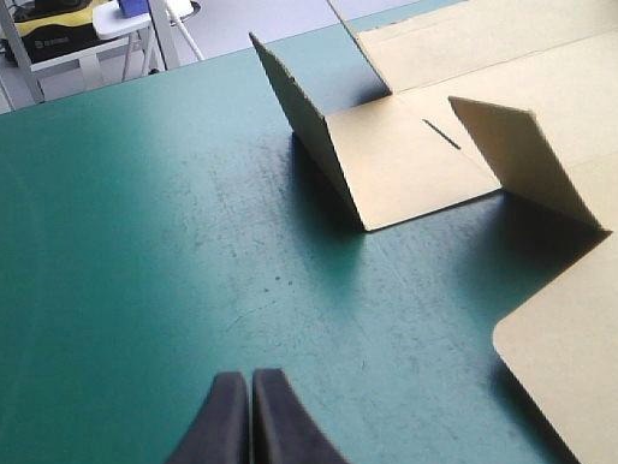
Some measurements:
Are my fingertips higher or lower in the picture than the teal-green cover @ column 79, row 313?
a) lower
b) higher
a)
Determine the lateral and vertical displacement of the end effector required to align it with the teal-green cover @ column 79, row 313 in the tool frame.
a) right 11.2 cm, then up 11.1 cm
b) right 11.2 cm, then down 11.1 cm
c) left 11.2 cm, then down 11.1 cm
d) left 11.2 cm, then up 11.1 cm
c)
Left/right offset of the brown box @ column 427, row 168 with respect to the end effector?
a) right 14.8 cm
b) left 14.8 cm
a)
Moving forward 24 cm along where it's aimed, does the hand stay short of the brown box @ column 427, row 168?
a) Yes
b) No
a)
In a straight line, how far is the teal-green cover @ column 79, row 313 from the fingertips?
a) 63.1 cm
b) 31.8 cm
b)
